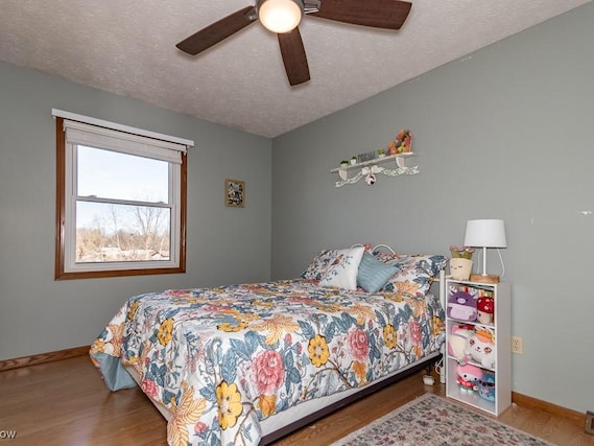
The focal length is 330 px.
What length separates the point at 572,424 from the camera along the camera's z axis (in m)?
2.01

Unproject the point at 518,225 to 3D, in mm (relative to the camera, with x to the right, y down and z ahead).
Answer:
(1540, 15, 2328)

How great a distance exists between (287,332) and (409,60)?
236 cm

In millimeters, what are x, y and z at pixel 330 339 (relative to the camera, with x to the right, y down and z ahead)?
(178, 630, 1784)

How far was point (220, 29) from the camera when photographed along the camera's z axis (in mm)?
1804

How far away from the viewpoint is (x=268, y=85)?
313 centimetres

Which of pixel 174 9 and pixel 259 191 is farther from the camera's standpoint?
pixel 259 191

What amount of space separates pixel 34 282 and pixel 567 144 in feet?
14.0

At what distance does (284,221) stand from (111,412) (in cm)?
285

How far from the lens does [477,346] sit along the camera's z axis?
2216 mm

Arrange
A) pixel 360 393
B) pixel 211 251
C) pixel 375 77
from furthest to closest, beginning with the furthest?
1. pixel 211 251
2. pixel 375 77
3. pixel 360 393

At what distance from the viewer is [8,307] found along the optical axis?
279cm

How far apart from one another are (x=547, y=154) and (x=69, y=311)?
4.11 metres

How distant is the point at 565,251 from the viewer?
83.7 inches

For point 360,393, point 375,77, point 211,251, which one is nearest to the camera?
point 360,393

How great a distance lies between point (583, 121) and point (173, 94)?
3345 mm

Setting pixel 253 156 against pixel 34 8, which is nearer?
pixel 34 8

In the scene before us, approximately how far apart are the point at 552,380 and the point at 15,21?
4.31 metres

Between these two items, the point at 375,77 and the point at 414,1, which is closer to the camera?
the point at 414,1

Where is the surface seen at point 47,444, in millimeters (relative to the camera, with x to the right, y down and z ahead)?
(-1326, 1175, 1736)

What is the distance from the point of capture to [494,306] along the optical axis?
2.14m

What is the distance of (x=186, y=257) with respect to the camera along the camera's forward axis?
12.6 feet

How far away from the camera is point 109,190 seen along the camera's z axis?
3362 mm
